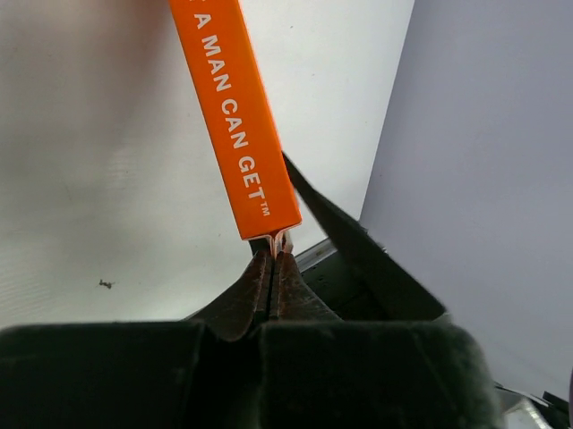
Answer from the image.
[INFO] camera-to-point at 535,41 distance: 0.530 metres
[INFO] distance from the point at 504,304 to the point at 157,112: 0.668 metres
[INFO] closer one (the point at 12,317, the point at 546,112): the point at 12,317
[INFO] viewer distance to the point at 504,304: 0.636 metres
[INFO] distant one of the point at 483,333, the point at 157,112: the point at 483,333
